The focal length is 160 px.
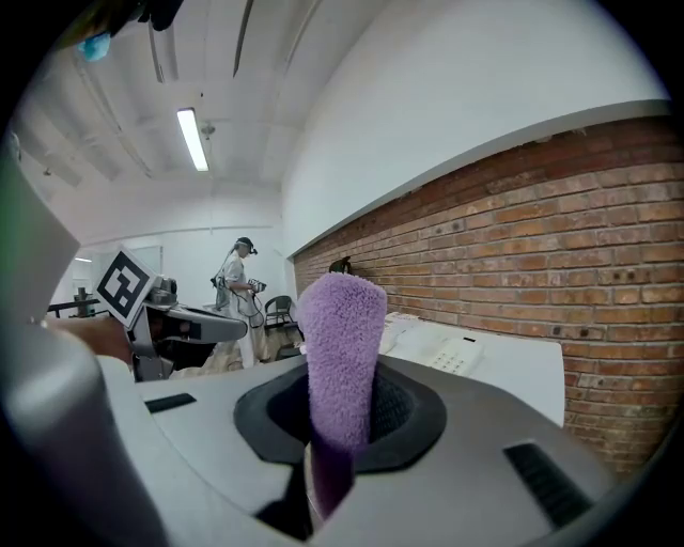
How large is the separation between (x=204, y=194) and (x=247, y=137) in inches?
64.44

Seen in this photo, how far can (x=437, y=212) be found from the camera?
0.673 metres

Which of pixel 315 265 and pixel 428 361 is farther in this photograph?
pixel 315 265

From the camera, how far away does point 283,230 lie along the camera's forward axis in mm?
3200

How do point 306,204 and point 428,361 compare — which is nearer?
point 428,361

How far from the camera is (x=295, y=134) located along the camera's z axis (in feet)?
6.329

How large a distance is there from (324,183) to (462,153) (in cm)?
119.4

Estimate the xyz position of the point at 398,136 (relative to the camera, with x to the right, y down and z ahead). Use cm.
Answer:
(26.6, -66.6, 62.7)

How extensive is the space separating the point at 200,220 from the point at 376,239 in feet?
11.352

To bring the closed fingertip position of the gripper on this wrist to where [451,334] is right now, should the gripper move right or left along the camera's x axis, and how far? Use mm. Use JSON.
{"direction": "right", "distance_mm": 459}

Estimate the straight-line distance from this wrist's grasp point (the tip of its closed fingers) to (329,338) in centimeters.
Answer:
4.8

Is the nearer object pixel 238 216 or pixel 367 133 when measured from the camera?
pixel 367 133

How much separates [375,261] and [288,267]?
2.586 metres

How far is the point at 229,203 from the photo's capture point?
109.11 inches

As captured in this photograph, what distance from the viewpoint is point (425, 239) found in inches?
29.52

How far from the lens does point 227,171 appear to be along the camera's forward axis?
243.9 centimetres

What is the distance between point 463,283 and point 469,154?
20.20 inches

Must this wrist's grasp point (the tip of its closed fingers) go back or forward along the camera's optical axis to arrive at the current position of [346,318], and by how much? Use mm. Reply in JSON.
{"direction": "back", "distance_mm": 38}

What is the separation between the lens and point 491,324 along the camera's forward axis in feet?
1.630

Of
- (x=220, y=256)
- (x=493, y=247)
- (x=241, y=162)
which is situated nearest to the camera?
(x=493, y=247)

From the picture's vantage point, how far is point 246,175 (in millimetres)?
2743

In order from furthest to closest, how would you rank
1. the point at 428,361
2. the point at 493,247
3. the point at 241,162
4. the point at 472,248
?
the point at 241,162 → the point at 472,248 → the point at 493,247 → the point at 428,361

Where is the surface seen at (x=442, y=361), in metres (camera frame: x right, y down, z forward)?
(0.266, 0.239, 0.359)

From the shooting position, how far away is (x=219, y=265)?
8.779ft

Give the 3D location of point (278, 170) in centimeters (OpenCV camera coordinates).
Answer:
(-130.7, -205.7, 280.4)

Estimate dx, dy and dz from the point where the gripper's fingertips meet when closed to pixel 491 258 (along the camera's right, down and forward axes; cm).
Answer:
(57.7, -10.9, 38.8)

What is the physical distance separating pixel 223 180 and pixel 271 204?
1205mm
